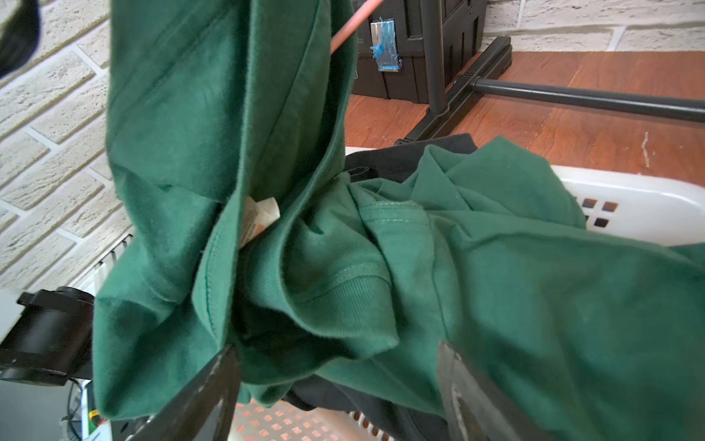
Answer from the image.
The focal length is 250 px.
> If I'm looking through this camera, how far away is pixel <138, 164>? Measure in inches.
Estimated at 3.4 in.
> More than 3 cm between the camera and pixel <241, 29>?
Yes
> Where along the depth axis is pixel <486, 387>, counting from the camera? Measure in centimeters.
That's 7.3 cm.
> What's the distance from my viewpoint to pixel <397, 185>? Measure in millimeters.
That's 179 mm.
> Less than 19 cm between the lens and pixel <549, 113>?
No
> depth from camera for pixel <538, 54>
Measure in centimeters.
The depth is 41.9 cm.
